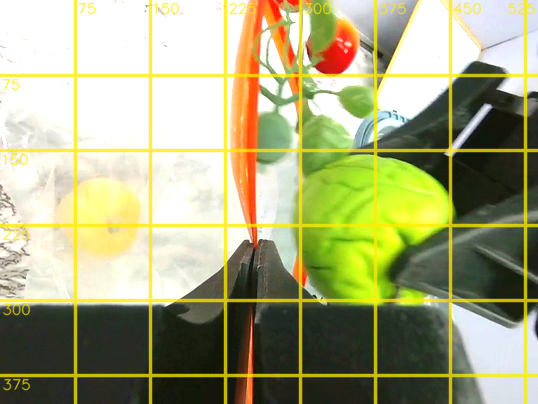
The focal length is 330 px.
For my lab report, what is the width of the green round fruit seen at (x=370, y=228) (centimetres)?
4.6 cm
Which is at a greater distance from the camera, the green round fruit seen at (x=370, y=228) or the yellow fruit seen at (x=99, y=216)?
The yellow fruit
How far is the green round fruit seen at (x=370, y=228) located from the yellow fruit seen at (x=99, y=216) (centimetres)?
26.1 cm
